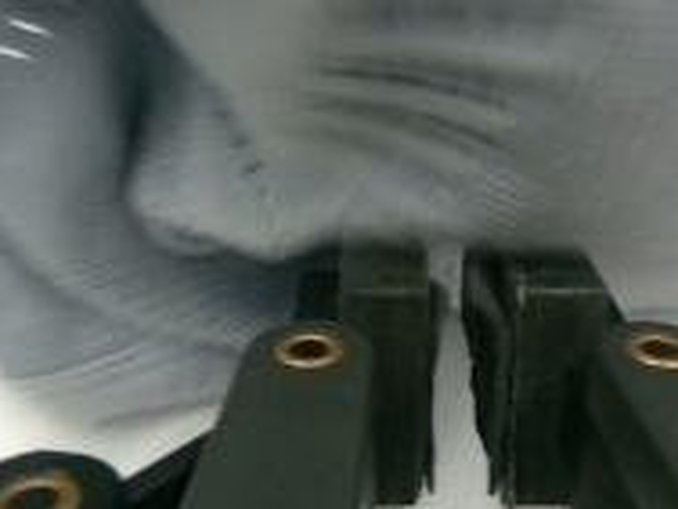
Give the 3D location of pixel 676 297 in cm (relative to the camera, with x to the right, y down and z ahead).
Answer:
(5.8, 0.7, 13.2)

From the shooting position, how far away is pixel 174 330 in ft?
0.404

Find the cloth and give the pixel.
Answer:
(380, 45)

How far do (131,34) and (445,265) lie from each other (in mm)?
49

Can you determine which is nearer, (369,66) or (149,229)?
(369,66)

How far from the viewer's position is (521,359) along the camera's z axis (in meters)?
0.084

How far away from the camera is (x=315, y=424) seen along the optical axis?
66 millimetres

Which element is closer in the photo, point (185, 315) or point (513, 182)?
point (513, 182)

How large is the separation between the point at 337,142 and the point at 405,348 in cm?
2.5

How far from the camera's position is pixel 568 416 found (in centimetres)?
8.5

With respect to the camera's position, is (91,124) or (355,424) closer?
(355,424)

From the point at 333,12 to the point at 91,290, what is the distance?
0.058 m

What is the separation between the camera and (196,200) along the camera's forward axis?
10.1 centimetres

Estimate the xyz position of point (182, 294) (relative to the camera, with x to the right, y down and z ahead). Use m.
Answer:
(-0.024, 0.006, 0.120)

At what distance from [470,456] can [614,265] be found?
4.0cm

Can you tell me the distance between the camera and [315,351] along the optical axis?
79 mm

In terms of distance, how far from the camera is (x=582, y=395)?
3.29 inches

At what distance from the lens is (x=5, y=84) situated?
0.096m
